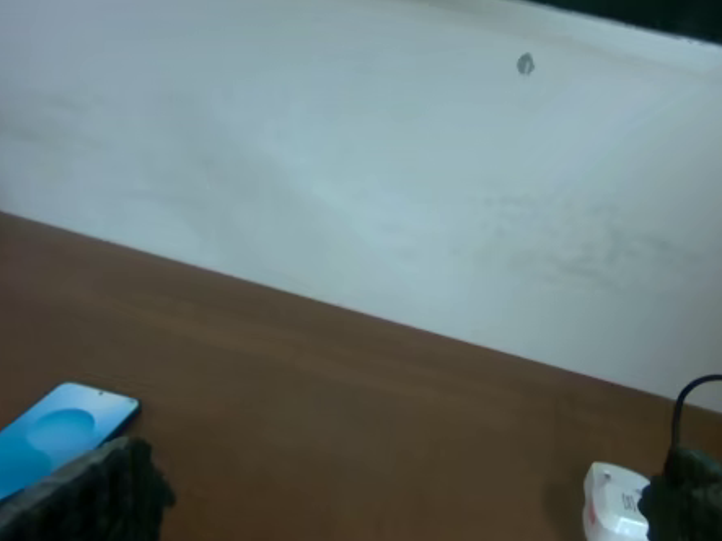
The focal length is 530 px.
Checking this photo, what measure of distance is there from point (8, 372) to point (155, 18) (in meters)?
0.401

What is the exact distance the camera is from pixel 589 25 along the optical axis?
19.90 inches

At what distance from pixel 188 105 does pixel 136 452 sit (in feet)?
2.036

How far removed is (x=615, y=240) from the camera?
0.571m

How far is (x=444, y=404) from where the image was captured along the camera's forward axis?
54.6cm

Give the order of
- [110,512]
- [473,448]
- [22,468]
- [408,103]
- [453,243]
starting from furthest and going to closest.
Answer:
[453,243] > [408,103] > [473,448] > [22,468] > [110,512]

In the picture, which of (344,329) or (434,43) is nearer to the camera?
(434,43)

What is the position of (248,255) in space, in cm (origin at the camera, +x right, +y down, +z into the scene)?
(-14.3, -2.0, 70.0)

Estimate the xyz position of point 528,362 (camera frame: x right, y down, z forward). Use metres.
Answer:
(0.212, 0.116, 0.649)

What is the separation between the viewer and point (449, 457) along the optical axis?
18.91 inches

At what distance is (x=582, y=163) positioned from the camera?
0.551 metres

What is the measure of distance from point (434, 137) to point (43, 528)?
557 millimetres

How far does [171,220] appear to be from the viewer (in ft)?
2.332

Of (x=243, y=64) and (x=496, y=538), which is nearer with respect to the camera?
(x=496, y=538)

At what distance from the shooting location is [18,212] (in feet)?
2.523

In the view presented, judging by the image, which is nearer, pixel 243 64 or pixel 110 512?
pixel 110 512

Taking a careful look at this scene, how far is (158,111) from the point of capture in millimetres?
658

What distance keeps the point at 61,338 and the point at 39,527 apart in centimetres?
54.1

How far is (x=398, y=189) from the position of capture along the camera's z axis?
0.615 meters

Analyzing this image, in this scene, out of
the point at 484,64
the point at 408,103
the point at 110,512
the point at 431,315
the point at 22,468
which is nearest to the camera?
the point at 110,512

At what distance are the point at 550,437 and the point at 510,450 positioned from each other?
5.5 cm

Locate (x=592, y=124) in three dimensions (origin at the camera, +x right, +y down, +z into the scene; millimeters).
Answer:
(243, -153, 534)

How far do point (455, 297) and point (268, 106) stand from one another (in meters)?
0.315
